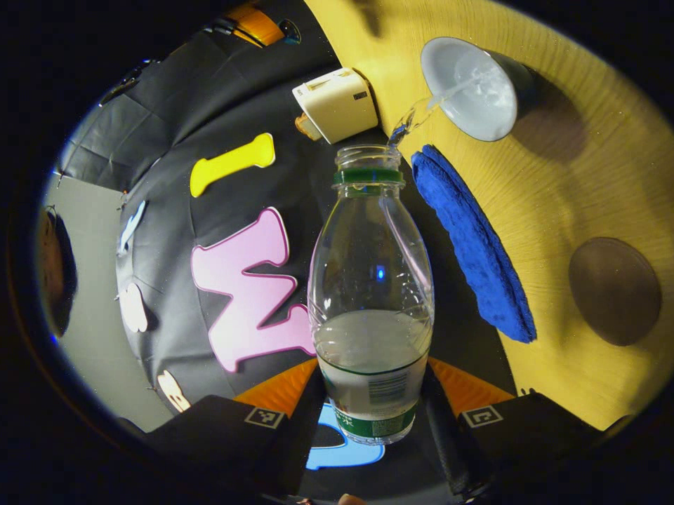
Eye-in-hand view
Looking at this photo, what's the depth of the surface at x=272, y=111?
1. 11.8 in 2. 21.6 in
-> 2
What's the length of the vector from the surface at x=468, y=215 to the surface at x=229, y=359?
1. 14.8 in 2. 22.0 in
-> 2
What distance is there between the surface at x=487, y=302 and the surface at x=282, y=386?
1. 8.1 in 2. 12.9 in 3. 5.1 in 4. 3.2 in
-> 2
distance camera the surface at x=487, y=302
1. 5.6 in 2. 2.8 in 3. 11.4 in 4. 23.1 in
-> 3
